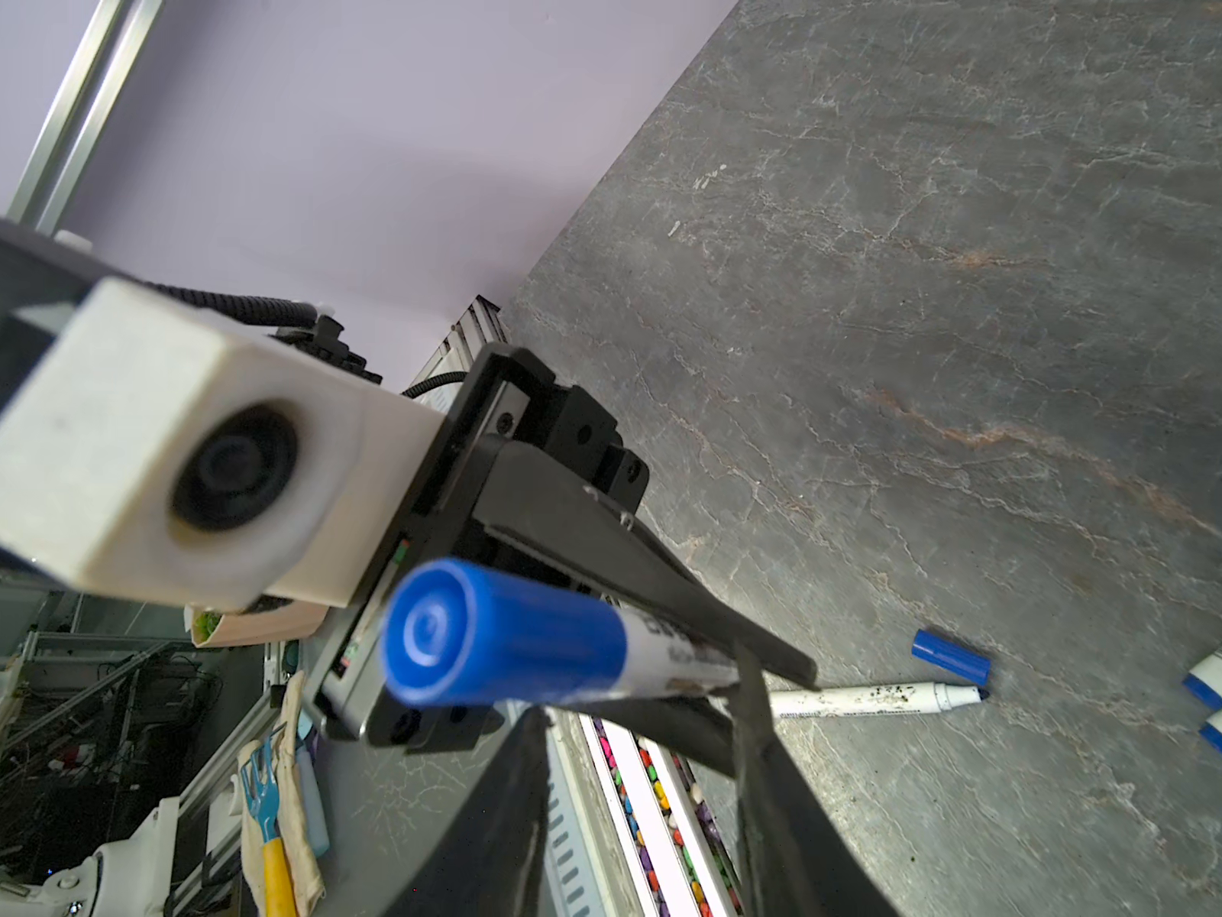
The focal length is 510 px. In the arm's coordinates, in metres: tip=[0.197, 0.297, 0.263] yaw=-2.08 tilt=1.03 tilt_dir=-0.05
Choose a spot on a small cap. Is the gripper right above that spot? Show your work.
Small cap: at (1193, 682)
Going straight down, the gripper lands at: (655, 732)
Gap right in the image ≈ 0.112 m
Gap up in the image ≈ 0.006 m
Image right, in the arm's axes = (cos(yaw), sin(yaw)) = (cos(-2.08), sin(-2.08)) = (-0.487, -0.873)
Image up, in the arm's axes = (-sin(yaw), cos(yaw)) = (0.873, -0.487)
Move = gap right * image right + gap up * image up = 0.112 * (-0.487, -0.873) + 0.006 * (0.873, -0.487) = (-0.049, -0.101) m
New position = tip + move = (0.197, 0.297) + (-0.049, -0.101) = (0.148, 0.196) m
Distance to move = sqrt((-0.049)^2 + (-0.101)^2) = 0.112 m
Lined up (within 0.02 m)? 0.112 >= 0.02, so no
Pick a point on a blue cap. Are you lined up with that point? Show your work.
Blue cap: at (939, 651)
Going straight down, the gripper lands at: (655, 732)
Gap right in the image ≈ 0.020 m
Gap up in the image ≈ 0.022 m
Image right, in the arm's axes = (cos(yaw), sin(yaw)) = (cos(-2.08), sin(-2.08)) = (-0.487, -0.873)
Image up, in the arm's axes = (-sin(yaw), cos(yaw)) = (0.873, -0.487)
Move = gap right * image right + gap up * image up = 0.020 * (-0.487, -0.873) + 0.022 * (0.873, -0.487) = (0.009, -0.028) m
New position = tip + move = (0.197, 0.297) + (0.009, -0.028) = (0.206, 0.269) m
Distance to move = sqrt(0.009^2 + (-0.028)^2) = 0.029 m
Lined up (within 0.02 m)? 0.029 >= 0.02, so no
